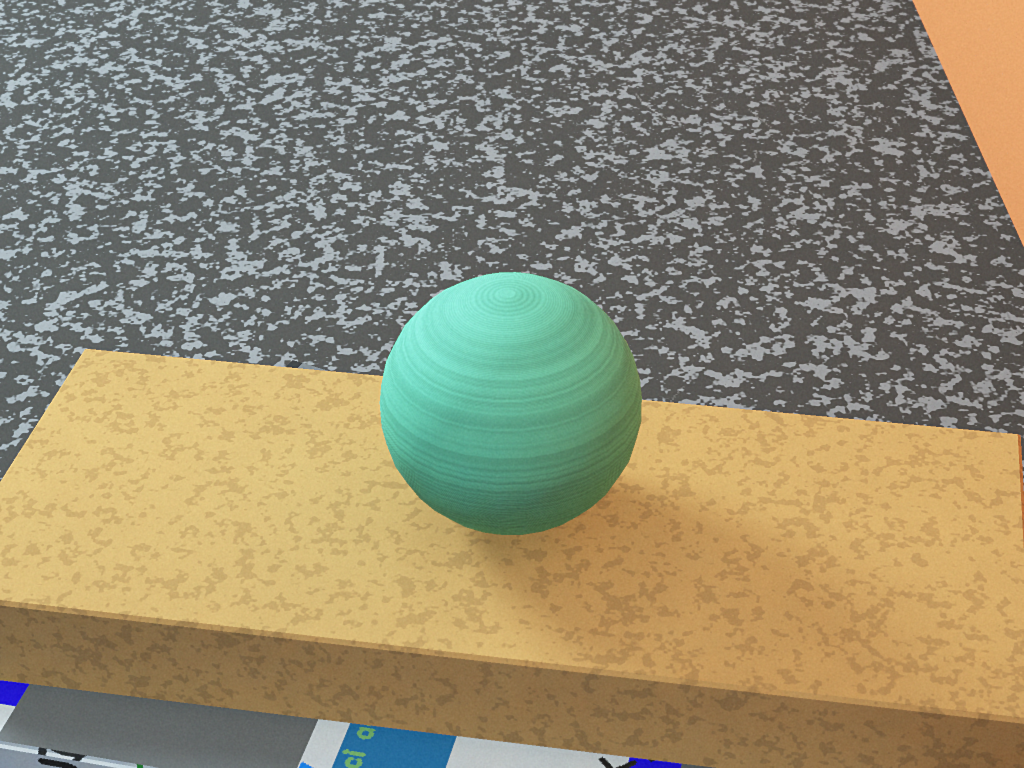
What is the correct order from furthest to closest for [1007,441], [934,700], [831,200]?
[831,200], [1007,441], [934,700]

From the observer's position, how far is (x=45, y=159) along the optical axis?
728mm

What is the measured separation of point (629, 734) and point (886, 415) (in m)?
0.236

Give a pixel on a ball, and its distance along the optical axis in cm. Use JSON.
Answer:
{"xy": [510, 403], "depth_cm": 36.5}

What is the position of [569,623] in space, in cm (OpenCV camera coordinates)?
(1.2, 4.8, 37.8)

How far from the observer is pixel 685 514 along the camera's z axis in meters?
0.405

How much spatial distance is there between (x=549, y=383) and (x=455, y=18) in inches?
19.09

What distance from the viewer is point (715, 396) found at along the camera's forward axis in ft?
1.949

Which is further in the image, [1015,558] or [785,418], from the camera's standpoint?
[785,418]

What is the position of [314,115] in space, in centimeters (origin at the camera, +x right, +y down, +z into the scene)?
(-7.9, -10.8, 75.3)

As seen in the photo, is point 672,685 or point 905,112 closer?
point 672,685

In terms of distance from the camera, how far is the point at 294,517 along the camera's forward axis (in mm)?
407

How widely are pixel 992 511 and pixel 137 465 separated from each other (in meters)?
0.189

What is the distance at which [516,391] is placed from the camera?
1.198 ft

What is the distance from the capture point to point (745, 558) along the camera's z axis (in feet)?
1.288

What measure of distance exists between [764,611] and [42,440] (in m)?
0.170

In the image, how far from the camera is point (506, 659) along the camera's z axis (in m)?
0.370

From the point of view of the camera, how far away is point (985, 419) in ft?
1.907
